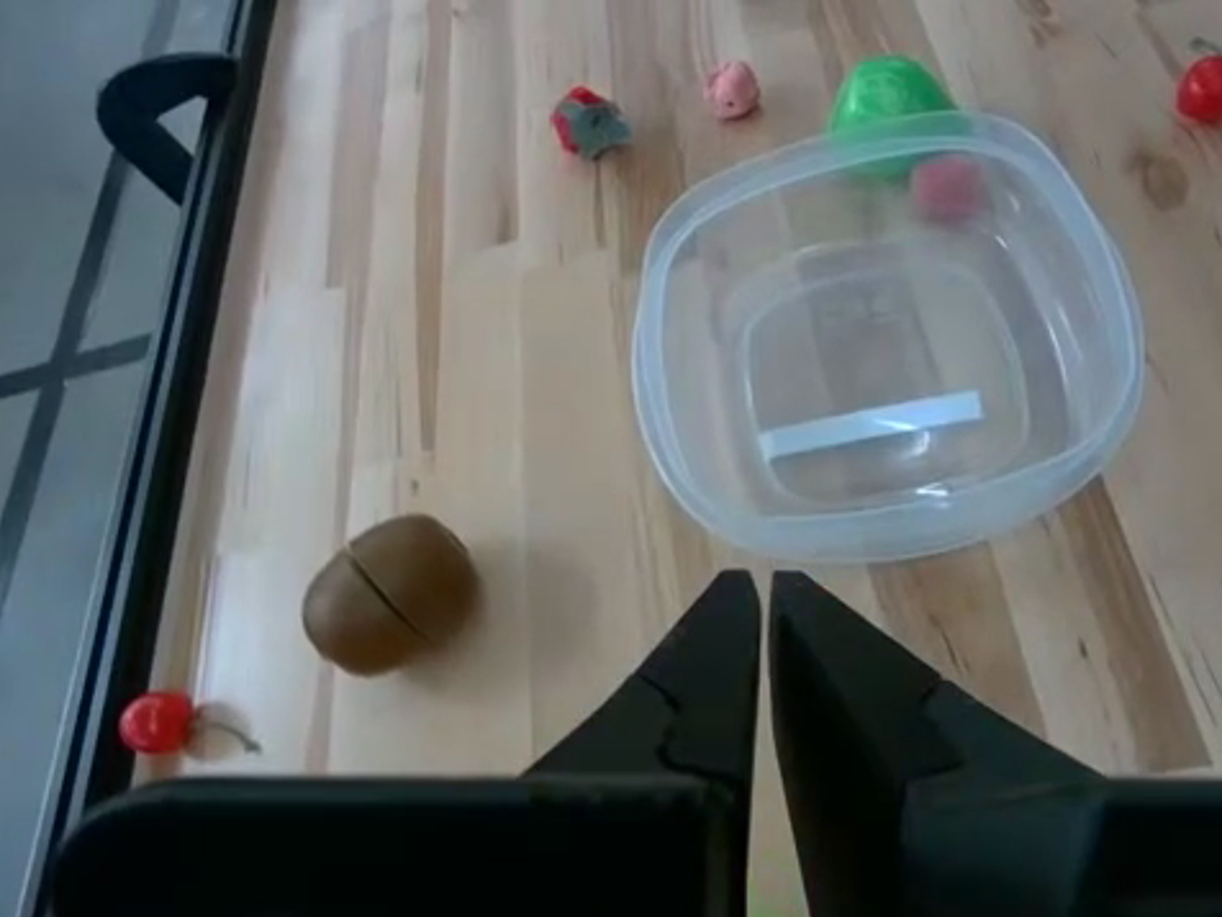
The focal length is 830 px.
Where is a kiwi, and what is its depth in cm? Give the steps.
Pixel: (394, 589)
Opposite edges: (309, 639), (464, 553)
Size in the image = √((464 − 309)² + (639 − 553)²) = 177 px
Actual size ≈ 6.2 cm
Distance from the camera = focal length × actual size / size in the image = 830 × 6.2 / 177 = 29.1 cm
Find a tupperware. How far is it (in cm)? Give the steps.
Pixel: (889, 355)
Opposite edges: (634, 400), (1130, 288)
Size in the image = √((1130 − 634)² + (400 − 288)²) = 508 px
Actual size ≈ 20.1 cm
Distance from the camera = focal length × actual size / size in the image = 830 × 20.1 / 508 = 32.8 cm
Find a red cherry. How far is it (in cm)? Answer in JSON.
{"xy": [1215, 78], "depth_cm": 34.2}
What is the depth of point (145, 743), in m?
0.331
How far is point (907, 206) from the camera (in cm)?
37.6
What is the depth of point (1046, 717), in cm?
27.0
